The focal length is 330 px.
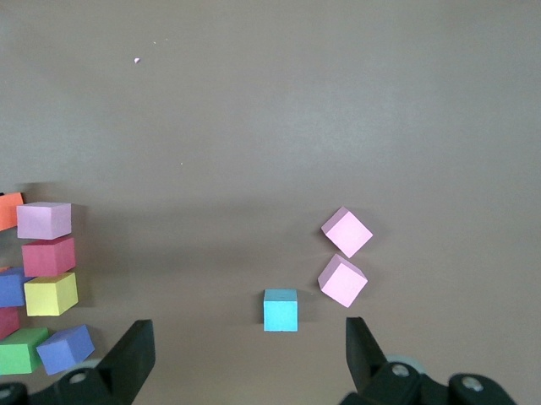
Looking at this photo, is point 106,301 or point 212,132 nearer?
point 212,132

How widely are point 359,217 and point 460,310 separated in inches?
11.00

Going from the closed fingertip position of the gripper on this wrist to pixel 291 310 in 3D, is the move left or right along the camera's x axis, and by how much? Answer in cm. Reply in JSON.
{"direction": "right", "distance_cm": 4.5}

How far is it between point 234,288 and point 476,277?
47.5 cm

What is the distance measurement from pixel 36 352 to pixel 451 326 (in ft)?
2.690

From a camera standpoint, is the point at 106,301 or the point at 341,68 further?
the point at 106,301

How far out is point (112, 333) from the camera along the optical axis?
66.6cm

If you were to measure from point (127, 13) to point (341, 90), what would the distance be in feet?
1.357

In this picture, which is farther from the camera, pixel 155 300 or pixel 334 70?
pixel 155 300

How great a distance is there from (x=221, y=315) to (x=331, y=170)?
0.360 m

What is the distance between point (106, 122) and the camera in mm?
612

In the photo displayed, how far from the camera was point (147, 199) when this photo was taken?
62.9 centimetres

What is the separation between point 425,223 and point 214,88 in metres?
0.472

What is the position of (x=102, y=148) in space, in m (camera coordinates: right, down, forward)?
(-0.323, -0.105, 0.619)

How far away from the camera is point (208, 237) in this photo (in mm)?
636

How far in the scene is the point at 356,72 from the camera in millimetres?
592

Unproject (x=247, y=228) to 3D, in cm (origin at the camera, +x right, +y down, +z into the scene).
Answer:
(-4.9, 4.7, 63.2)

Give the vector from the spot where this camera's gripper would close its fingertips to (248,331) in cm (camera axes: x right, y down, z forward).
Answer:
(-3.7, 19.8, 49.5)

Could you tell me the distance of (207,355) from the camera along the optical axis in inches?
26.28

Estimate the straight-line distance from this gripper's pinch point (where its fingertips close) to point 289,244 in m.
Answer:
0.473

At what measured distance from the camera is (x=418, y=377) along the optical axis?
101 millimetres

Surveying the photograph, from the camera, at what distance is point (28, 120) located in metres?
0.614

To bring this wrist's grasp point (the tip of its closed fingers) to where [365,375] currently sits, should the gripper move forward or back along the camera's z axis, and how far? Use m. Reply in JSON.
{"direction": "back", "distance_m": 0.044}

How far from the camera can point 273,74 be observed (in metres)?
0.595

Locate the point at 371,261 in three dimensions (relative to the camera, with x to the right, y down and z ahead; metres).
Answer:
(0.192, 0.111, 0.635)
